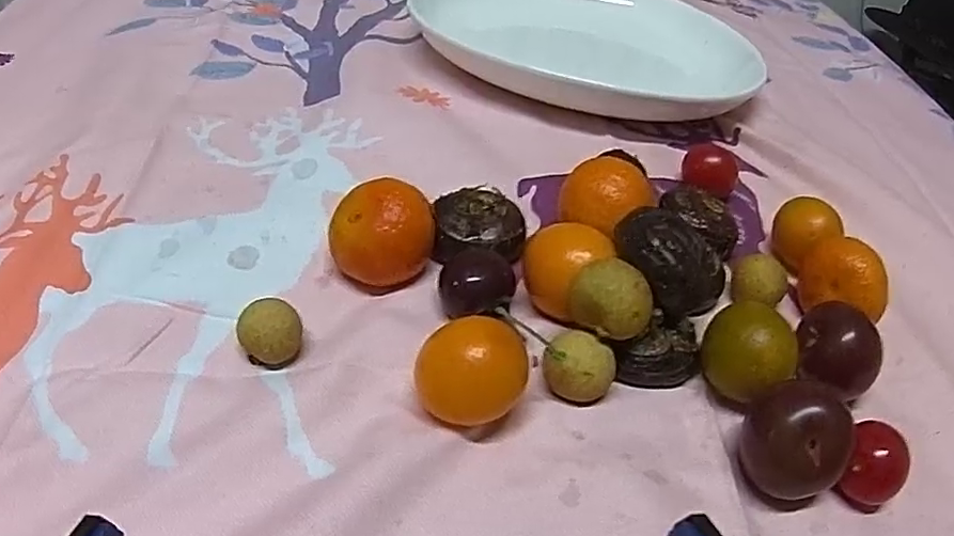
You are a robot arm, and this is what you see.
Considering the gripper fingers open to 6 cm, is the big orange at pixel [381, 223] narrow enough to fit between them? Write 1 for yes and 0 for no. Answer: 1
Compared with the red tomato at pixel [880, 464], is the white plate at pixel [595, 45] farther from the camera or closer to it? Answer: farther
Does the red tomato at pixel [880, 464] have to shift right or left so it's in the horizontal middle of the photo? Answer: left
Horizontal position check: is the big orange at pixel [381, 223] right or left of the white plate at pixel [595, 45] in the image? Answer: left
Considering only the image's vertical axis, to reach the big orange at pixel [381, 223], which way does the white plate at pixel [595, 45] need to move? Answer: down
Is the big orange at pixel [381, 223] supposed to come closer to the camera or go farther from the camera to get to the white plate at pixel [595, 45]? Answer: farther
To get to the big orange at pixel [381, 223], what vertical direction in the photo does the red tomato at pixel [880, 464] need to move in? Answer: up
